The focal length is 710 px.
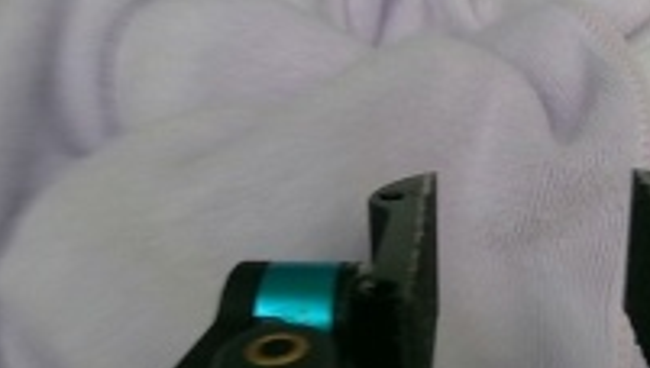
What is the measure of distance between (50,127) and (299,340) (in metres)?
0.142

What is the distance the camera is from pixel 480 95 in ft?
0.534

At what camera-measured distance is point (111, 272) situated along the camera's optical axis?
0.549 feet

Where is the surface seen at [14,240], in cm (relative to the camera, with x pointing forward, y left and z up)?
(17.8, 7.0, -1.3)

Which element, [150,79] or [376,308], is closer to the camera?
[376,308]

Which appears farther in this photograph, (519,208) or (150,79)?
(150,79)

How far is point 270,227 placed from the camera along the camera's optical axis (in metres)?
0.166

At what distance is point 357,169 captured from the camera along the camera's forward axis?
0.164 m

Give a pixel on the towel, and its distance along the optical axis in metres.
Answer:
(263, 108), 0.181 metres

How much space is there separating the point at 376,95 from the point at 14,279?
0.297ft

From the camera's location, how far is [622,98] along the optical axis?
0.159 metres

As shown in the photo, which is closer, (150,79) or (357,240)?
(357,240)

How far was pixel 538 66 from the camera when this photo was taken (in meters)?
0.169

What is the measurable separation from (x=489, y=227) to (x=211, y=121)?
2.90 inches

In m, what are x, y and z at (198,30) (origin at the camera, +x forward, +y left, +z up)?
(0.191, 0.031, 0.039)

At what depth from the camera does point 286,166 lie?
0.169m

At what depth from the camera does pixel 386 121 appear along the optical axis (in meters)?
0.167

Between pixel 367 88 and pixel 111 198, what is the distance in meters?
0.065
